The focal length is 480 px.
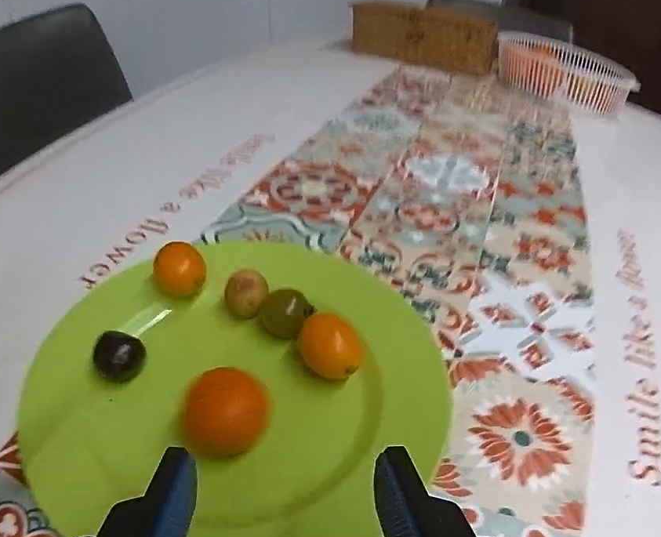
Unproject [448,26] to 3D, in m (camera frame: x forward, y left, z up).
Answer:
(0.746, -0.208, 0.421)

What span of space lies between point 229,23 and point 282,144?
1.296 meters

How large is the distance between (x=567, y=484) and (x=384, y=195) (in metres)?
0.277

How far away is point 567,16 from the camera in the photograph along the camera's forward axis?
68.21 inches

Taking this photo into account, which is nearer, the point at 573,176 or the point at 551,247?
the point at 551,247

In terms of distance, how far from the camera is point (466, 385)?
0.841ft

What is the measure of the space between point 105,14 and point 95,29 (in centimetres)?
14.4

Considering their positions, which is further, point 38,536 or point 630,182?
point 630,182

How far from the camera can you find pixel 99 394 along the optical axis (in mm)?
228

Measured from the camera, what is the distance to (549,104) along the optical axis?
2.317ft

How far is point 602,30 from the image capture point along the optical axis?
1.700 metres

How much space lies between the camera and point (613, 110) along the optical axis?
0.703 m

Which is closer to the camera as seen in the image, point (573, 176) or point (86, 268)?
point (86, 268)

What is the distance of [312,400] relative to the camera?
0.238 metres

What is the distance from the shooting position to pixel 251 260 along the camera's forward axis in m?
0.305

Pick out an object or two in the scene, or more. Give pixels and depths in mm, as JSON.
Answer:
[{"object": "dark plum", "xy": [120, 355], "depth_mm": 229}, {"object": "green plate", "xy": [279, 518], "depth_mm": 182}, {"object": "white basket", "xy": [565, 71], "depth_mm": 682}, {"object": "wicker box", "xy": [424, 28], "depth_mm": 766}, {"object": "larger orange fruit", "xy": [226, 412], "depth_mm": 194}]

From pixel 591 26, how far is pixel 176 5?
1678mm

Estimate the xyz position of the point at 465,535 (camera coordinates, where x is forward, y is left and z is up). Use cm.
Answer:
(8.1, -2.8, -5.1)
